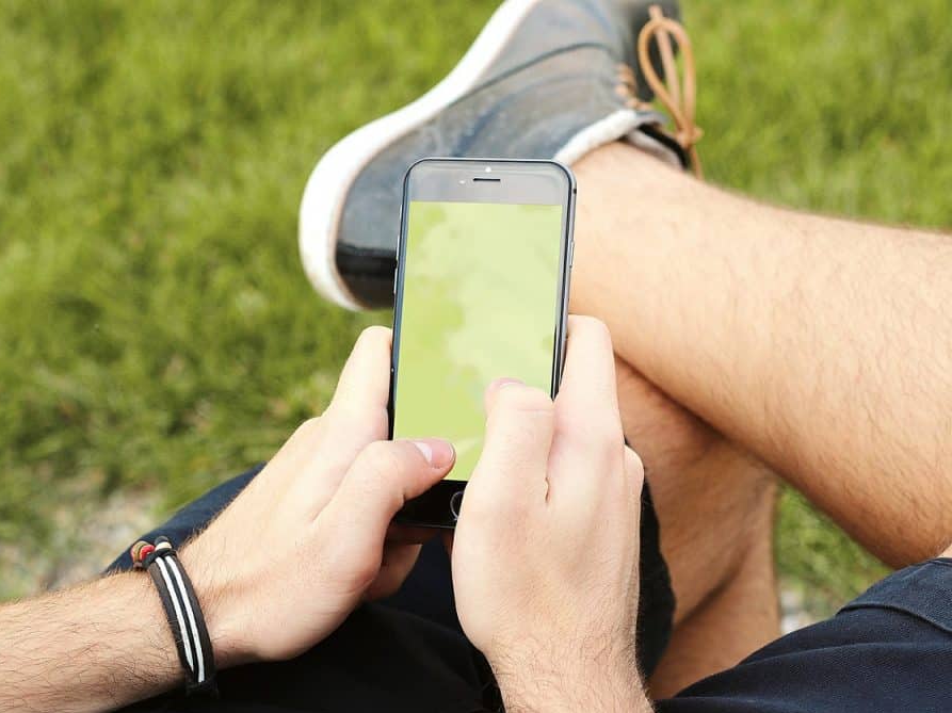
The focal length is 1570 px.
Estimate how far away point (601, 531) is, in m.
0.511
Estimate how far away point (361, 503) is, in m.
0.512
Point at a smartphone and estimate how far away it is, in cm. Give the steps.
Pixel: (477, 304)
Opposite edges: (426, 523), (509, 160)
Span in pixels = √((509 − 426)² + (523 − 160)²) = 372 px
Real span ≈ 13.7 cm
Depth = focal length × real span ÷ span in pixels = 1570 × 13.7 ÷ 372 = 57.8 cm
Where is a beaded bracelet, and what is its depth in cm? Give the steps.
Pixel: (180, 612)
Opposite edges: (150, 543), (213, 695)
Span in pixels = √((213 − 150)² + (695 − 543)²) = 165 px
Real span ≈ 5.8 cm
Depth = focal length × real span ÷ span in pixels = 1570 × 5.8 ÷ 165 = 55.2 cm
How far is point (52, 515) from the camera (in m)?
0.858
